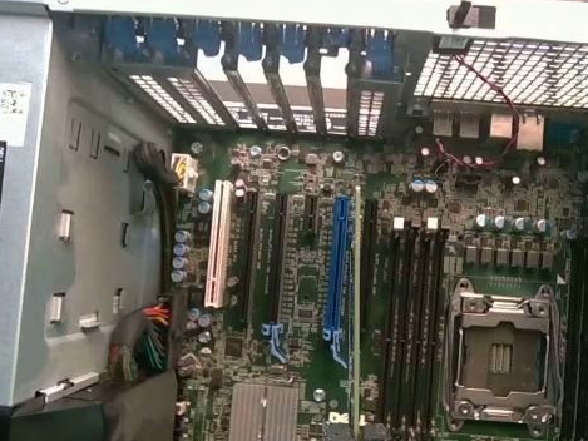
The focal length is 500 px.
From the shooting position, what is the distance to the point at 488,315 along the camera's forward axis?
1.043ft

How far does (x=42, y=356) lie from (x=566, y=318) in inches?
12.28

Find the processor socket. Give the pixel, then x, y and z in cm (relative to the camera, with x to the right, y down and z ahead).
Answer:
[499, 357], at (13.9, 9.3, 31.9)

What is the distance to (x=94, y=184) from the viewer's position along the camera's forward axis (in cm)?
26.1

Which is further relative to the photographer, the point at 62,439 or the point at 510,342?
the point at 510,342

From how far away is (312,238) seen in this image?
1.127 ft

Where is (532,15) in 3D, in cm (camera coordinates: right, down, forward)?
(9.5, -8.2, 19.4)

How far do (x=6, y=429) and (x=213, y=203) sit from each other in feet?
0.59

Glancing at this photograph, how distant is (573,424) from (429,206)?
176mm

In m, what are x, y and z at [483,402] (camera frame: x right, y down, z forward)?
(0.127, 0.122, 0.314)

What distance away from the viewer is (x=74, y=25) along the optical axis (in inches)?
9.16

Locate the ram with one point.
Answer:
(359, 306)

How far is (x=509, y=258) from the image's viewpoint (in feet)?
1.07

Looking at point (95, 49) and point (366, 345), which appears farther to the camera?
point (366, 345)

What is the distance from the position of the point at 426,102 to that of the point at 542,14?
0.12m

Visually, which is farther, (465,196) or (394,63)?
(465,196)

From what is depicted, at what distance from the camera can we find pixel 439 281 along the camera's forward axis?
1.071 feet

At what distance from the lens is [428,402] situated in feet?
1.05

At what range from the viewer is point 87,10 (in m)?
0.21
